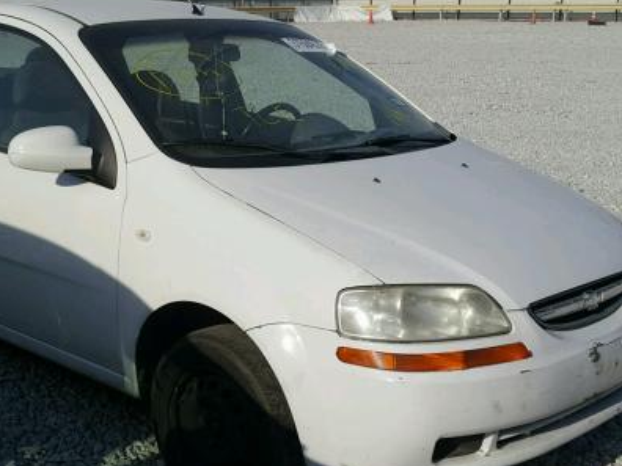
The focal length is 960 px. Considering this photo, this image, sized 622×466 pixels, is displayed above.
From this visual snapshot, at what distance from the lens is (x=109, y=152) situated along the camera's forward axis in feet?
11.1

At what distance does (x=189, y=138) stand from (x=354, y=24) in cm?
3546

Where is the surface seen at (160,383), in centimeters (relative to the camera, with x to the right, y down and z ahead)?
(-50, 50, 316)

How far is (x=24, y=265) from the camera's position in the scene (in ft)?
11.9

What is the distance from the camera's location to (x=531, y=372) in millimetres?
2835

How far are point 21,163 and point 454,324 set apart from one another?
5.23 feet

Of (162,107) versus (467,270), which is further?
(162,107)

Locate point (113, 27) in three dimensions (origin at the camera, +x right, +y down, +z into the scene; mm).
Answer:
(-778, -810, 3818)

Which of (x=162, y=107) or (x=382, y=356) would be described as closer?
(x=382, y=356)

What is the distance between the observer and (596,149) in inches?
404

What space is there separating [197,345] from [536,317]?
3.47ft

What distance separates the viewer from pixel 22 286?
12.0 ft

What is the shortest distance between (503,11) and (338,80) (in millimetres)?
36035

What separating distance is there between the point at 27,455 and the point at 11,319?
57cm

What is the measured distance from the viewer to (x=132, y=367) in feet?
10.9

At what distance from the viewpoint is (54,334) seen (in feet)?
11.8

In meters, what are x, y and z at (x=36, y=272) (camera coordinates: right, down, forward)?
(-1.03, 0.15, 3.58)

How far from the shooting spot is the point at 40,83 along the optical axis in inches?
149

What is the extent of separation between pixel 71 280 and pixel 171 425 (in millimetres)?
684

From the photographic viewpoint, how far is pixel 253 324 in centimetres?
287

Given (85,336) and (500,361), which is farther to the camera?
(85,336)
